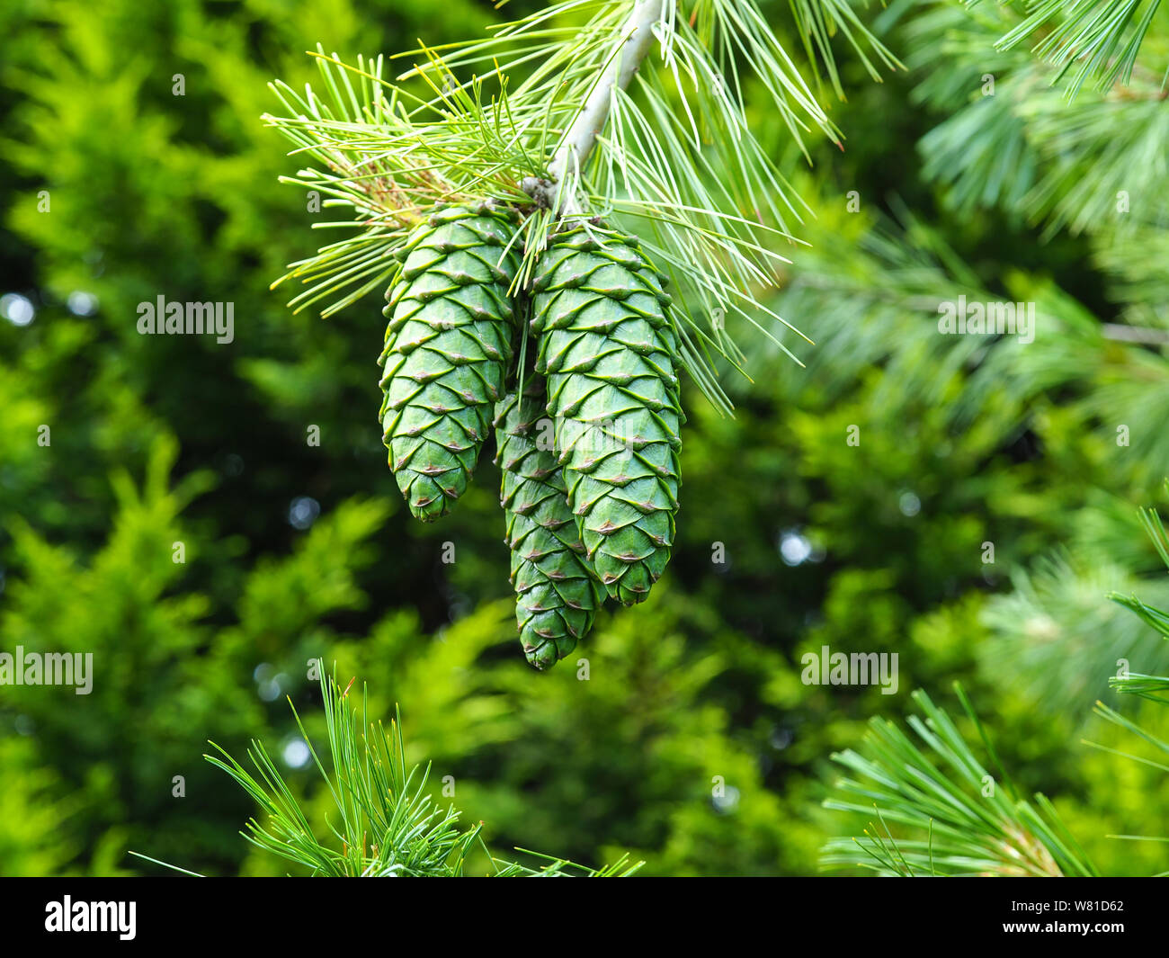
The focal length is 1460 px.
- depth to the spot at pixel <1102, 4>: 0.61m
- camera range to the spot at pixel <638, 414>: 0.53m
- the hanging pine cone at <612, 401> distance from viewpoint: 0.53m
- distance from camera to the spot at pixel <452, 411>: 0.53m
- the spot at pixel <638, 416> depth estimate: 0.53m
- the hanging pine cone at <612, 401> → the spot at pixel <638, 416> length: 0.01m
